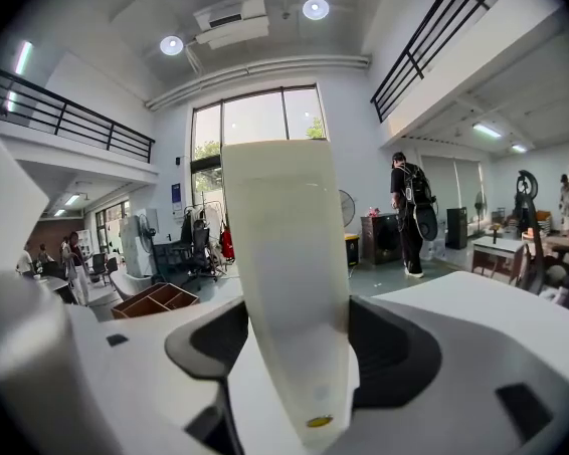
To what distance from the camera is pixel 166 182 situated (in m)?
3.24

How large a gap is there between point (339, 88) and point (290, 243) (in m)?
4.56

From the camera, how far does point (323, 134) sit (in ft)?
10.40

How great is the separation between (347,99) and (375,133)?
1087 millimetres

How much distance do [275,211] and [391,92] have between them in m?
3.82

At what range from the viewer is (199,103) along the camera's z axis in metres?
3.20

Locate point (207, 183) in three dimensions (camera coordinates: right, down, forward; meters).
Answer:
(-1.925, -1.083, 3.489)

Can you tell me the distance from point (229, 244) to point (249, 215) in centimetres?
324.6

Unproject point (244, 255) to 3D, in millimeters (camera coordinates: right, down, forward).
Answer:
(-20, 14, 73)

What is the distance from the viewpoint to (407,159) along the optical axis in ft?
8.86

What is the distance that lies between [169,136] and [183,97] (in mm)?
1110

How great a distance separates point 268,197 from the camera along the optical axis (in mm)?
71

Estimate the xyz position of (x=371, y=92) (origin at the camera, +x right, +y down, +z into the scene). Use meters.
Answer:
(2.131, -3.388, 2.622)

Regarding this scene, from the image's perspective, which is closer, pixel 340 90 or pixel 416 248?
pixel 416 248

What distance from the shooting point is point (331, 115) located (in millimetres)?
2871

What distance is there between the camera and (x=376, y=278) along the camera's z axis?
1.88m

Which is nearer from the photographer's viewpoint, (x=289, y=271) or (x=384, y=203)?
(x=289, y=271)

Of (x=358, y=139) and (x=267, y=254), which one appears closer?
(x=267, y=254)

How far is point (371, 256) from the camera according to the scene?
2.40 metres

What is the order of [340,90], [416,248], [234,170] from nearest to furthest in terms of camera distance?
[234,170] < [416,248] < [340,90]

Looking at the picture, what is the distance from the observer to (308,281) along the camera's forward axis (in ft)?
0.24

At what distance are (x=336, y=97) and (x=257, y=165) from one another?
14.121 ft

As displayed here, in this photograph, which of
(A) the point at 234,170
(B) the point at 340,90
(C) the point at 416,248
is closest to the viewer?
(A) the point at 234,170
